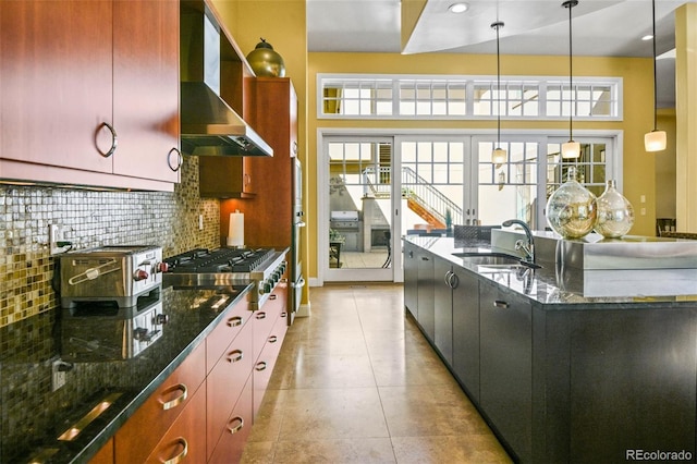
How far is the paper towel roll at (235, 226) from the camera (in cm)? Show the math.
Edge pixels: (236, 209), (235, 247)
Actual size ≈ 32.7 cm
Size in pixels = sqrt((236 - 235)^2 + (247 - 209)^2) = 38 px
Focal length ≈ 410 px
Distance = focal length * actual size / size in pixels = 410 * 32.7 / 38 = 352.8 cm
